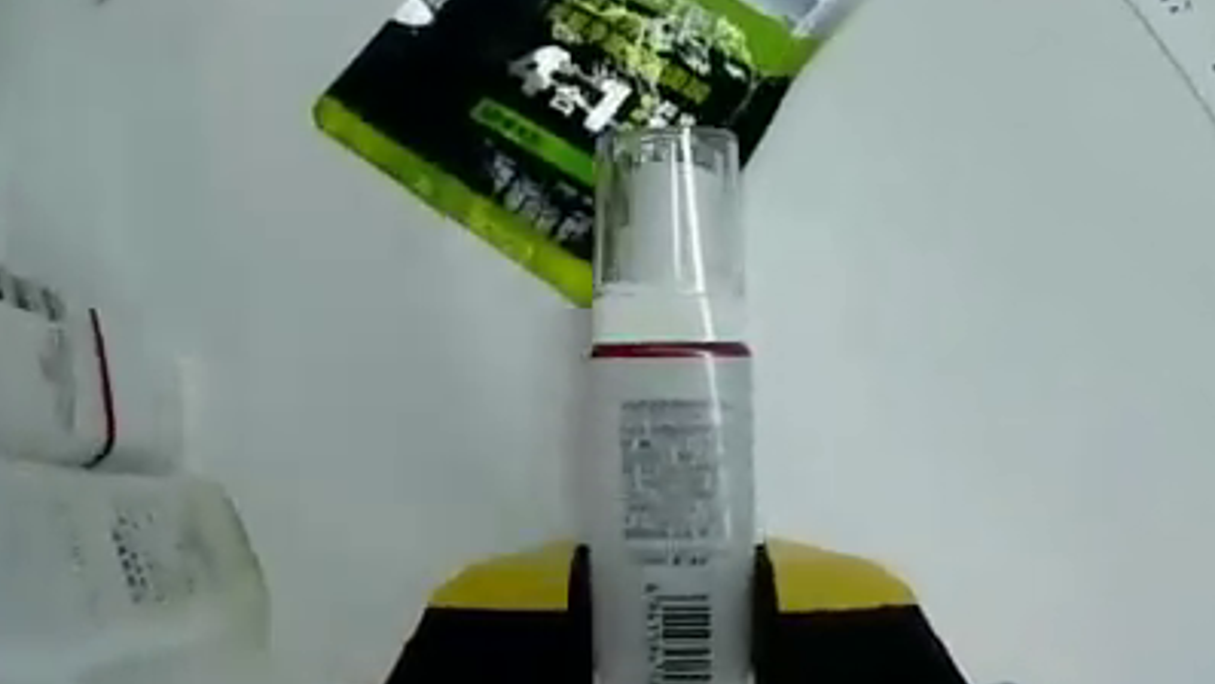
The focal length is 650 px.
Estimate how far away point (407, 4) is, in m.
0.18
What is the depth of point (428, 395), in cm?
14.3
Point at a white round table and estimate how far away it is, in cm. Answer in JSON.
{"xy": [1149, 288], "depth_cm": 15.5}
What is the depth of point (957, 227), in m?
0.16
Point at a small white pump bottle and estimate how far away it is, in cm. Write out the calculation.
Pixel: (667, 447)
Opposite edges: (580, 456), (751, 451)
Span in the image = √((751 − 580)² + (456 − 451)²) = 171 px
Real span ≈ 2.9 cm
Distance = focal length × real span ÷ span in the image = 650 × 2.9 ÷ 171 = 11.0 cm
